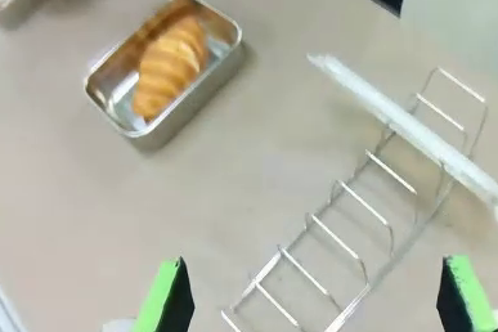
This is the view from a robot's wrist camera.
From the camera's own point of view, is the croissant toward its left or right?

left

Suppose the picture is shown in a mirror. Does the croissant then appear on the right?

yes

